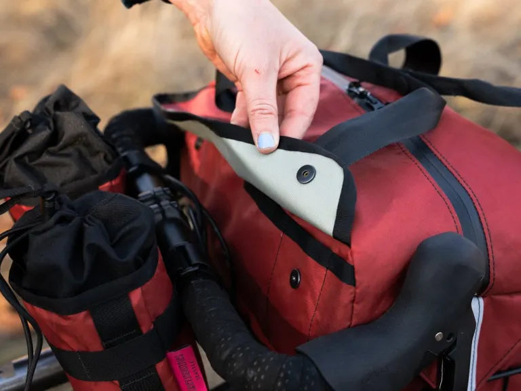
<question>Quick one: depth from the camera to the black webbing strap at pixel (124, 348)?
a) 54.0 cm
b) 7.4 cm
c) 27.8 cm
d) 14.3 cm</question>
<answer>a</answer>
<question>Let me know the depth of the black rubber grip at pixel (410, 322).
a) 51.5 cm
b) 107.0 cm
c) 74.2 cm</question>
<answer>a</answer>
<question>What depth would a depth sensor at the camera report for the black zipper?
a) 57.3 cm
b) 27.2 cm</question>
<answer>a</answer>
